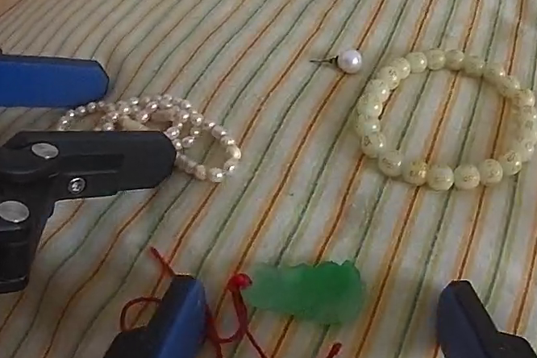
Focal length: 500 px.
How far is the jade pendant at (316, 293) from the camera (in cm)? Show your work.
Real size ≈ 3.1 cm
Edges: (245, 298), (367, 291)
Size in pixels = sqrt((367 - 245)^2 + (298 - 291)^2) = 122 px
Depth = focal length * real size / size in pixels = 500 * 3.1 / 122 = 12.7 cm
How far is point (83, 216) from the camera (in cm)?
13.8
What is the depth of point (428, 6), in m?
0.19
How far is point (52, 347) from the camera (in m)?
0.11
